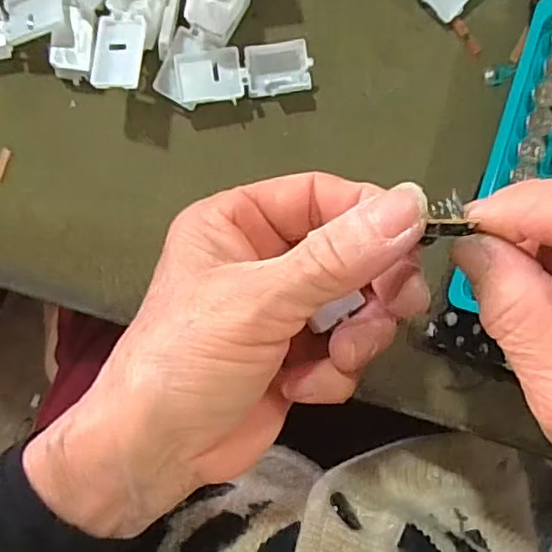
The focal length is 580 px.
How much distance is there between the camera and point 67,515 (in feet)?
0.597

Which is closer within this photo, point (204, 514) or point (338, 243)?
point (338, 243)

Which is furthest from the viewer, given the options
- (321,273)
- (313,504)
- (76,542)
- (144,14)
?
(313,504)

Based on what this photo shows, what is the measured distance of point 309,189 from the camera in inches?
7.90

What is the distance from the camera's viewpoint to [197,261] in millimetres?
184

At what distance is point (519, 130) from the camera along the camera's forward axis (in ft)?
0.867

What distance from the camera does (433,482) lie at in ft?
1.132

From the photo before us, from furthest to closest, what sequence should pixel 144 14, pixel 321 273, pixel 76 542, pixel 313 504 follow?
pixel 313 504
pixel 144 14
pixel 76 542
pixel 321 273

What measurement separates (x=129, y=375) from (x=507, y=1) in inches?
9.17

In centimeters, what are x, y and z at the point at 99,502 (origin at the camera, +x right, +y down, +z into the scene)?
(-6.0, 7.6, 18.1)

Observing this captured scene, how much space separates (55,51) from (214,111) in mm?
70

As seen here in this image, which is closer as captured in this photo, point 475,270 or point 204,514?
point 475,270

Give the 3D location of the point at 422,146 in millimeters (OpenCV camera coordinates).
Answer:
(64, -55, 276)

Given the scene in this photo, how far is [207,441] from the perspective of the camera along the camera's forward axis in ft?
0.568

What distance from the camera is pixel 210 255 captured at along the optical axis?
0.185 m

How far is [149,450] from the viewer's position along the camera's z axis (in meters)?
0.170

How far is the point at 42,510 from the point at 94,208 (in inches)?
5.29

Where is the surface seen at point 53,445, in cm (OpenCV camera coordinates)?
(-7.4, 5.6, 17.9)

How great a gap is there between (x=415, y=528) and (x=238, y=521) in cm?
9.2

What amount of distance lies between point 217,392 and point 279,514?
0.139 meters

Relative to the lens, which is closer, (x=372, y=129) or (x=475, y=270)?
(x=475, y=270)

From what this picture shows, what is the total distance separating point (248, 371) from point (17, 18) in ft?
0.610

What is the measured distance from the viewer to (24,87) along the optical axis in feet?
0.855
